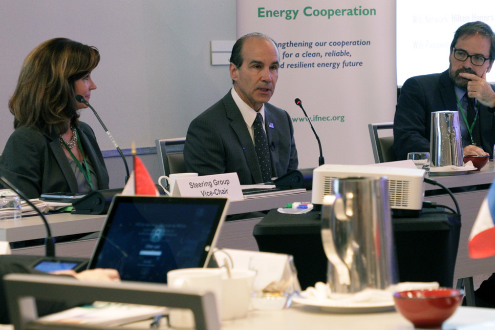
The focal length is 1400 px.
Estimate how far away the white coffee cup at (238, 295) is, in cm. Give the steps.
Edge pixels: (239, 269), (234, 319)
Real size ≈ 7.5 cm
Apparent size = √((239 − 234)² + (319 − 269)²) = 50 px
Distance from the camera = focal length × real size ÷ apparent size = 1400 × 7.5 ÷ 50 = 210.0 cm
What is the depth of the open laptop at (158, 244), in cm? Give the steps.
Edge pixels: (98, 237), (216, 239)
Real size ≈ 18.9 cm
Apparent size = √((216 − 98)² + (239 − 237)²) = 118 px
Distance from the camera = focal length × real size ÷ apparent size = 1400 × 18.9 ÷ 118 = 224.2 cm
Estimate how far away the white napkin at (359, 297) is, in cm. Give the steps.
Edge pixels: (300, 293), (392, 297)
Real size ≈ 14.5 cm
Apparent size = √((392 − 300)² + (297 − 293)²) = 92 px
Distance from the camera = focal length × real size ÷ apparent size = 1400 × 14.5 ÷ 92 = 220.7 cm
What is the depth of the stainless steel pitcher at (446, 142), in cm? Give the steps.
Edge pixels: (444, 110), (446, 166)
Real size ≈ 22.8 cm
Apparent size = √((446 − 444)² + (166 − 110)²) = 56 px
Distance from the camera = focal length × real size ÷ apparent size = 1400 × 22.8 ÷ 56 = 570.0 cm
